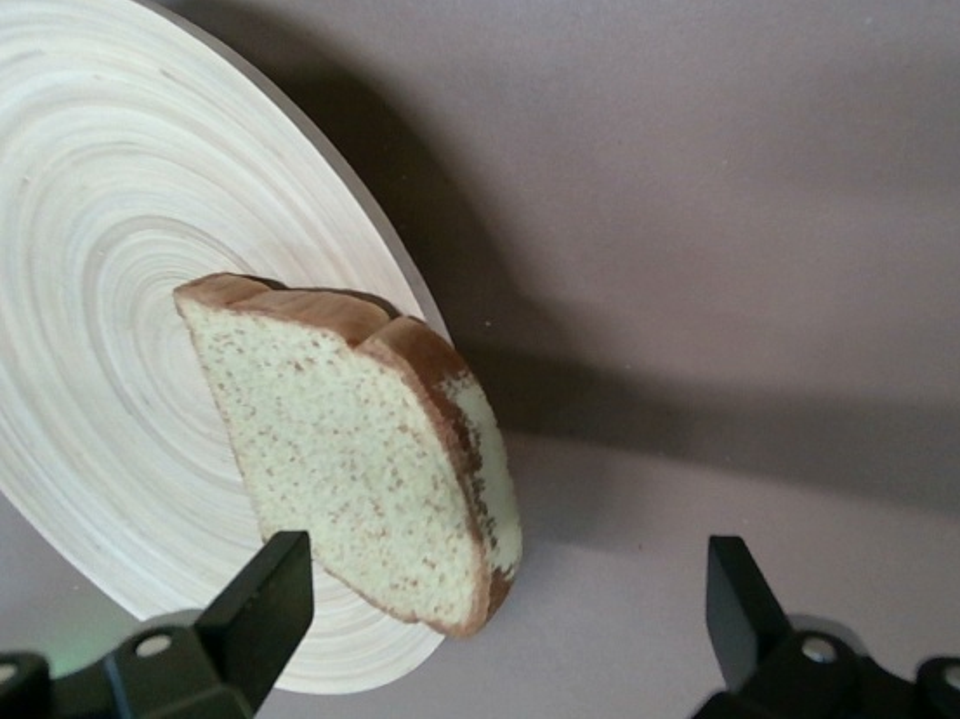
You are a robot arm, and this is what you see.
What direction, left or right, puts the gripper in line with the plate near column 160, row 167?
left
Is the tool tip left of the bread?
no
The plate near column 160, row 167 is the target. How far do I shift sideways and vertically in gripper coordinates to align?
left 133mm, up 100mm
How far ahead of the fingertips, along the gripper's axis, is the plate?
90mm
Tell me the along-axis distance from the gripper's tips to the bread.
37mm
